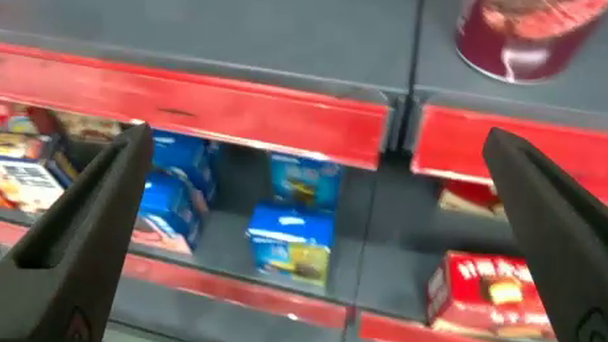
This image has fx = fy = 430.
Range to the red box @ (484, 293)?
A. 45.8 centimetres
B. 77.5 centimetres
A
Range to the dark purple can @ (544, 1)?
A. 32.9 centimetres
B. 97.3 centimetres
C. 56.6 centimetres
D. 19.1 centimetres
D
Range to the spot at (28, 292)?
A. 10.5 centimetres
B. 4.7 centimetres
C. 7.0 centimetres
C
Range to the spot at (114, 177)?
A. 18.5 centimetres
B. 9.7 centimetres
B
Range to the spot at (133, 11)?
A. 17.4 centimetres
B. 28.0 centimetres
B
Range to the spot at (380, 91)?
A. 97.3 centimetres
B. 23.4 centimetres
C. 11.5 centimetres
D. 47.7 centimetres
B
